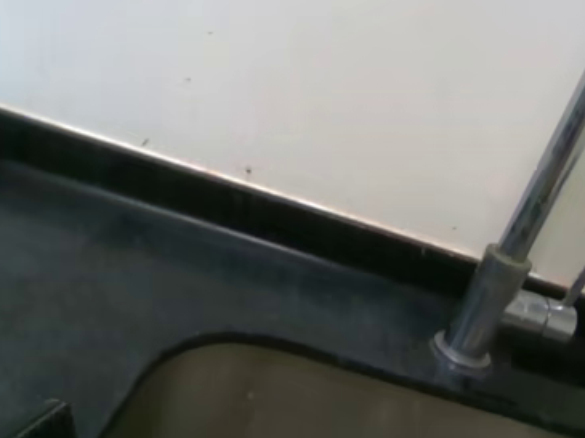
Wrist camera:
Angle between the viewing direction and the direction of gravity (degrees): 66
